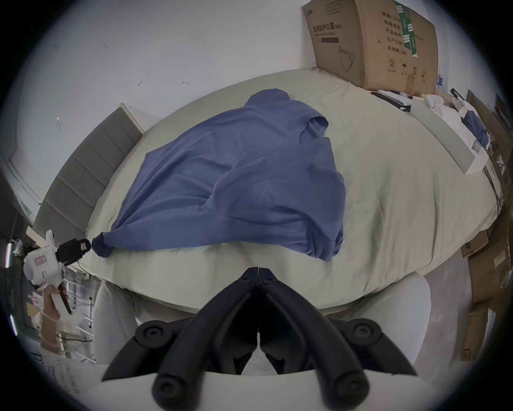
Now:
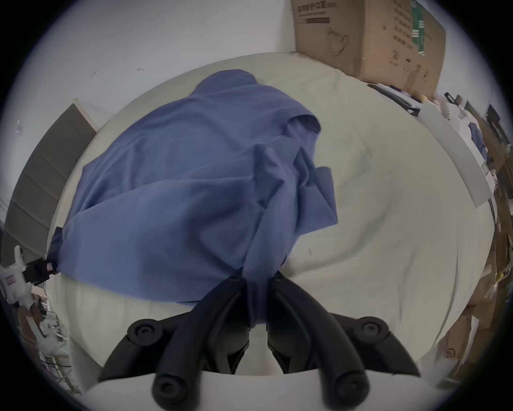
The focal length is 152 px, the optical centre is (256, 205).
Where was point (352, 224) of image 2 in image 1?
[341, 162]
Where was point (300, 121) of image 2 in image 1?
[316, 120]
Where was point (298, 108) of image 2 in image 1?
[315, 113]
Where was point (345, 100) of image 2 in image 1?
[346, 107]
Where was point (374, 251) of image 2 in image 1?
[354, 173]
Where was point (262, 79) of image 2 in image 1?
[292, 95]
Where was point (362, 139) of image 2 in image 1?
[351, 128]
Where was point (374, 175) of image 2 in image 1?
[355, 144]
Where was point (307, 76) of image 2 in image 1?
[322, 92]
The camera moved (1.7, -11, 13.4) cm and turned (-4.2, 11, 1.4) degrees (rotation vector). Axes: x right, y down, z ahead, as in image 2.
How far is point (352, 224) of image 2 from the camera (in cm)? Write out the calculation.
Same point in image 1: (341, 162)
Lens distortion: too large to triangulate
Estimated depth ≈ 11.0 cm
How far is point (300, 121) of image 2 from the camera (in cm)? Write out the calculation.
Same point in image 1: (316, 120)
Lens distortion: too large to triangulate
Estimated depth ≈ 17.0 cm
